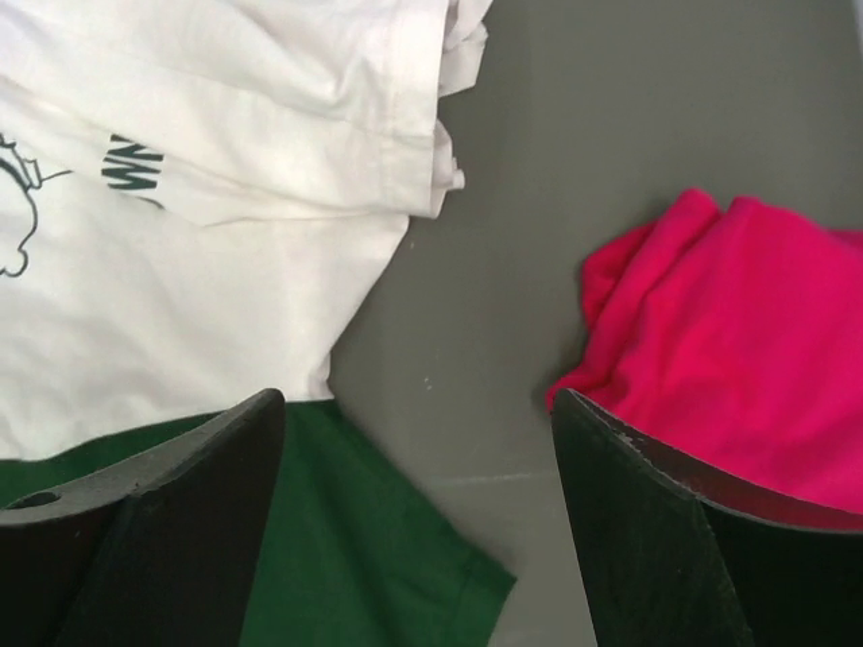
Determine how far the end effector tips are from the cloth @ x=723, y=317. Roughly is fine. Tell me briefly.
Approximately 22 cm.
